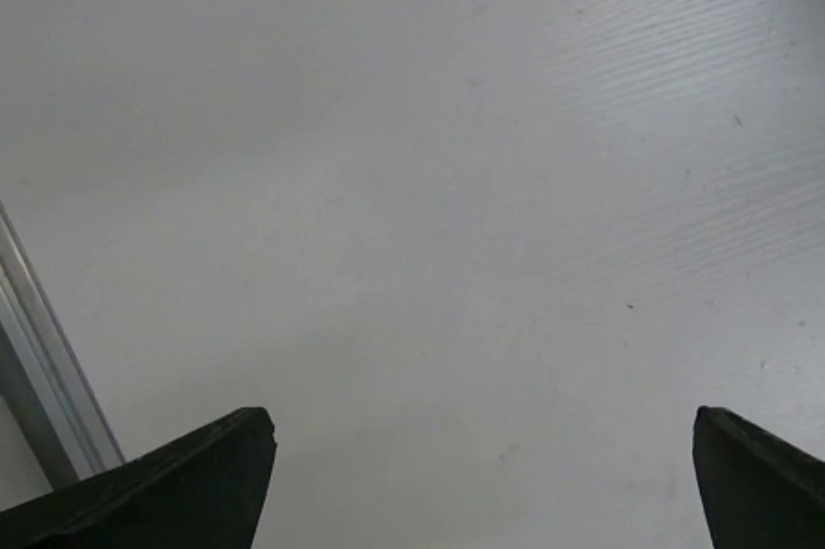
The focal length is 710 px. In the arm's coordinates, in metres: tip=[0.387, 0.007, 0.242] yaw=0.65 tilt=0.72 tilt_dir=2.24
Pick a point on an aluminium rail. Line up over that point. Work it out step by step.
Aluminium rail: pixel (11, 355)
Spot straight below the gripper: (499, 304)
Offset right in the image ≈ -0.268 m
Offset up in the image ≈ -0.027 m
Image right, in the arm's axes = (cos(yaw), sin(yaw)) = (cos(0.65), sin(0.65)) = (0.796, 0.605)
Image up, in the arm's axes = (-sin(yaw), cos(yaw)) = (-0.605, 0.796)
Move = offset right × image right + offset up × image up = -0.268 × (0.796, 0.605) + (-0.027) × (-0.605, 0.796) = (-0.197, -0.184) m
New position = tip + move = (0.387, 0.007) + (-0.197, -0.184) = (0.190, -0.177) m
Length of the move = √((-0.197)² + (-0.184)²) = 0.270 m
Lined up before moving (within 0.02 m)? 0.270 ≥ 0.02, so no
